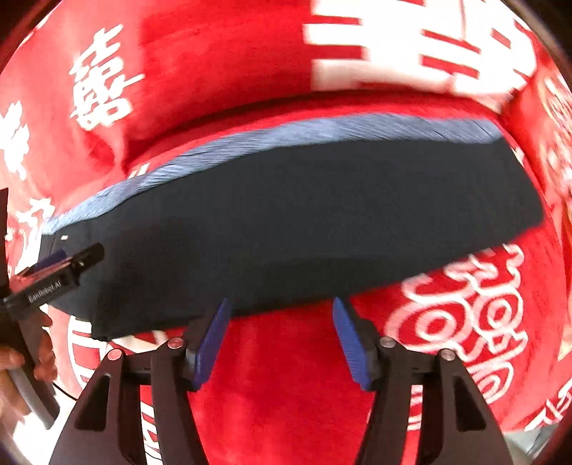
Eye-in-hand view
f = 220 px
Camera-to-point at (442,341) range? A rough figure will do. ~11 centimeters
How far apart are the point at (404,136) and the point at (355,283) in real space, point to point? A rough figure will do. ~15 centimeters
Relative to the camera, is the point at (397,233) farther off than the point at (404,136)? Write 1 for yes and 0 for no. 0
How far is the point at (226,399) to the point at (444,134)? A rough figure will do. ~31 centimeters
